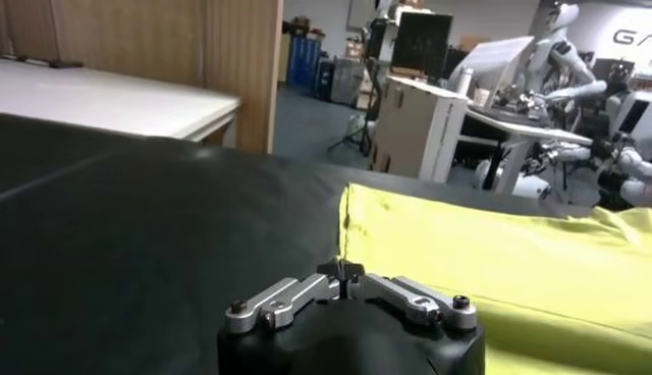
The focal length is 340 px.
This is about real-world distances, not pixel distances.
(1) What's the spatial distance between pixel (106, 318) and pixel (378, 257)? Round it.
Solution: About 0.22 m.
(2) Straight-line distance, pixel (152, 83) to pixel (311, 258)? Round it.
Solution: Looks like 0.99 m.
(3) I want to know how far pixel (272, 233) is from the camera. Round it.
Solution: I'd estimate 0.34 m.
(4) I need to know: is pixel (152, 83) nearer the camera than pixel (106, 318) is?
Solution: Nope
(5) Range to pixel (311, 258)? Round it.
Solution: It's 0.32 m away.
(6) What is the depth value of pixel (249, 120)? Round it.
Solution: I'd say 1.09 m.
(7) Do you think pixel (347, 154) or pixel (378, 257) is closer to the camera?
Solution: I'd say pixel (378, 257).
